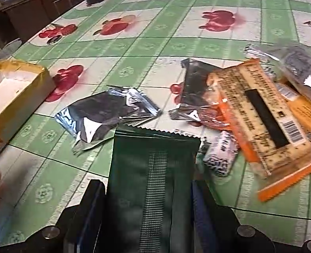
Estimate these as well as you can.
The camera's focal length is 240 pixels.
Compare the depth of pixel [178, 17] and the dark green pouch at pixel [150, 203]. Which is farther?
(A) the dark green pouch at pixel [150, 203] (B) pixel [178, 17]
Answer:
B
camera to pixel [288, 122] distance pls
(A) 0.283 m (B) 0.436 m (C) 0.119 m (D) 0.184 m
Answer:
D
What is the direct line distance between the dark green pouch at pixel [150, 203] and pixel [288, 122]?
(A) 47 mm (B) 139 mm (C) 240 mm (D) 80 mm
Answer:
B
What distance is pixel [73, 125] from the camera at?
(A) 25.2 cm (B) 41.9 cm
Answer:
A
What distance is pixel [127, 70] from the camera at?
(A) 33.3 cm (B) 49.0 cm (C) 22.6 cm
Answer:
A
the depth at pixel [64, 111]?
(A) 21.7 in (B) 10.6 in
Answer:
B
